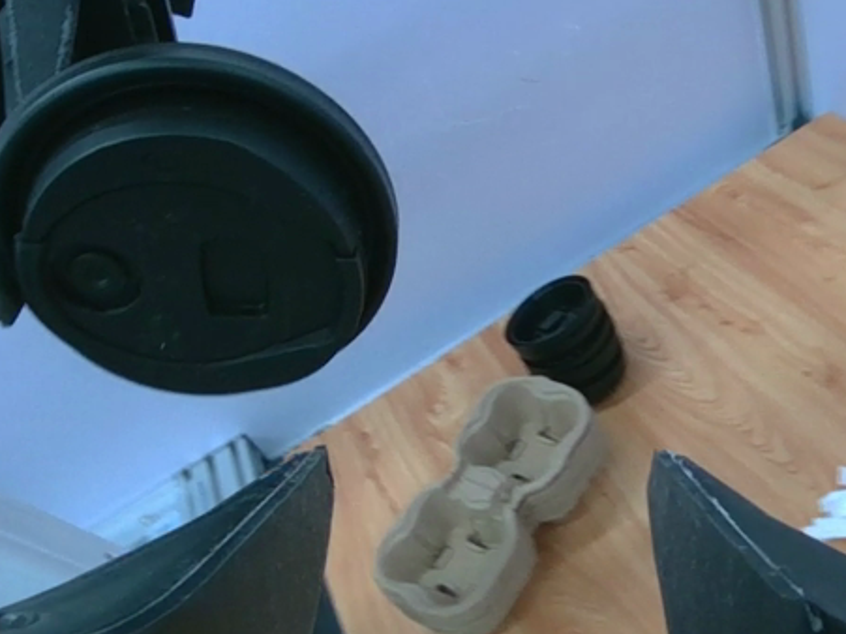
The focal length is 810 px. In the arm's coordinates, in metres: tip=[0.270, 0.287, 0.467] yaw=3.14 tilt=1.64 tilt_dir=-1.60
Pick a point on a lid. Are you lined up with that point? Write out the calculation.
Lid: pixel (194, 220)
Spot straight below the gripper: below the image
Gap right in the image ≈ -0.051 m
Gap up in the image ≈ 0.049 m
Image right, in the arm's axes = (cos(yaw), sin(yaw)) = (cos(3.14), sin(3.14)) = (-1.000, 0.002)
Image up, in the arm's axes = (-sin(yaw), cos(yaw)) = (-0.002, -1.000)
Move = gap right × image right + gap up × image up = -0.051 × (-1.000, 0.002) + 0.049 × (-0.002, -1.000) = (0.051, -0.049) m
New position = tip + move = (0.270, 0.287) + (0.051, -0.049) = (0.321, 0.238) m
Distance to move = √(0.051² + (-0.049)²) = 0.071 m
Lined up (within 0.02 m)? 0.071 ≥ 0.02, so no
